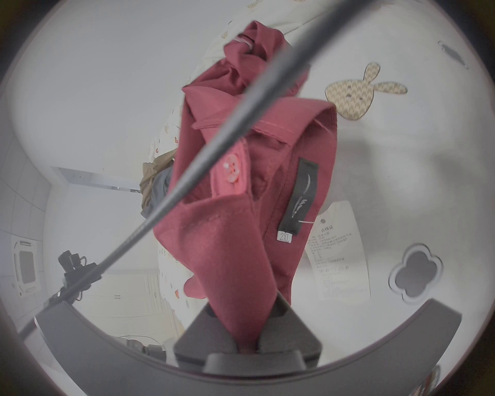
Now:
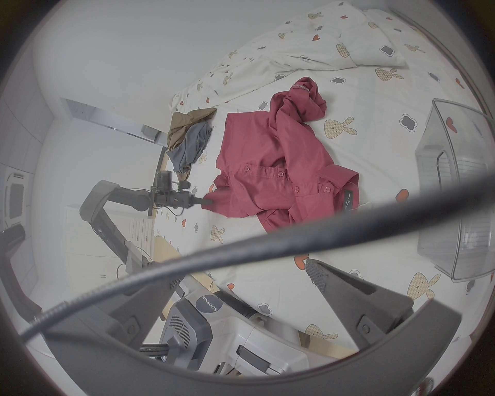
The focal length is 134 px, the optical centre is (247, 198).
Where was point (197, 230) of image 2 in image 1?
[188, 307]
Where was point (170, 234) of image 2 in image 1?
[171, 302]
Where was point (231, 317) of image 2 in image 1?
out of view
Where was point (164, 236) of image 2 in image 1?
[168, 302]
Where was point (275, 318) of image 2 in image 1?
out of view
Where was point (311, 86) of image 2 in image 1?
[264, 35]
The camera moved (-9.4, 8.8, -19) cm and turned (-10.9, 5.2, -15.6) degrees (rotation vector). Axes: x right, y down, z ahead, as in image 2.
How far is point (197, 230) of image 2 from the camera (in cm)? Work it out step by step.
In image 1: (188, 307)
Lens distortion: too large to triangulate
Depth by eye ≈ 58.5 cm
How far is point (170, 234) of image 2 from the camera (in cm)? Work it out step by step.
In image 1: (171, 302)
Lens distortion: too large to triangulate
Depth by eye ≈ 80.8 cm
